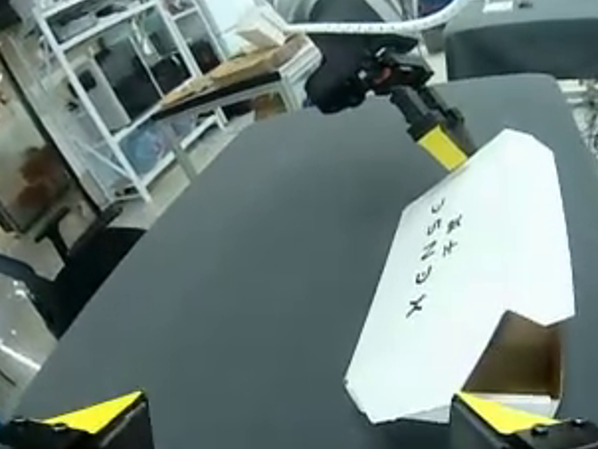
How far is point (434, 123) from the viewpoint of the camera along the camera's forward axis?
1.018 feet

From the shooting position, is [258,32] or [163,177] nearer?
[258,32]

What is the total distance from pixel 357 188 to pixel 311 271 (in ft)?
0.520

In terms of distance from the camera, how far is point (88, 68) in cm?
263.2

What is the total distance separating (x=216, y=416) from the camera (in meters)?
0.347

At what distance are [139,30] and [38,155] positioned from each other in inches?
53.30

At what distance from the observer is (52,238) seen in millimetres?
1650

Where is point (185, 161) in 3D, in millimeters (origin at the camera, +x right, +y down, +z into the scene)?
(-573, -326, 2044)

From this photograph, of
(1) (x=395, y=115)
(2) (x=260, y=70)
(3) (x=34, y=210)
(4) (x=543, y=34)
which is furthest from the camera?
(3) (x=34, y=210)

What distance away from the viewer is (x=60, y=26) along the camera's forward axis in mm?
2461

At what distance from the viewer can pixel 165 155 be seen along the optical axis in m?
3.260

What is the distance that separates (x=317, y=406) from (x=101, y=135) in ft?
10.305

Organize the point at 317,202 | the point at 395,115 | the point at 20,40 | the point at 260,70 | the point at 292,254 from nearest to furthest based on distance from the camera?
1. the point at 292,254
2. the point at 317,202
3. the point at 395,115
4. the point at 260,70
5. the point at 20,40

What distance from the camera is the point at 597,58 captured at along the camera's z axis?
0.889 meters

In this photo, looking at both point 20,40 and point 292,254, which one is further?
point 20,40

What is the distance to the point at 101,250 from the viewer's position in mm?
1488

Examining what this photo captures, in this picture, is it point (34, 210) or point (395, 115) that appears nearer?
point (395, 115)

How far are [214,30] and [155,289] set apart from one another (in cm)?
367.3

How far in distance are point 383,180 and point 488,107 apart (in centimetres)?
24.5

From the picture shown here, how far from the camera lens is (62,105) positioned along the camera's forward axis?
112.77 inches

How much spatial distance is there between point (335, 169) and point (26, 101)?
10.098 feet

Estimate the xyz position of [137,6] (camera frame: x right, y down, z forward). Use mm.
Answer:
(-1317, -1828, 2934)

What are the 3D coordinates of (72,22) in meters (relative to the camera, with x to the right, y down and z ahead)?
(-1.687, -1.558, 2.542)
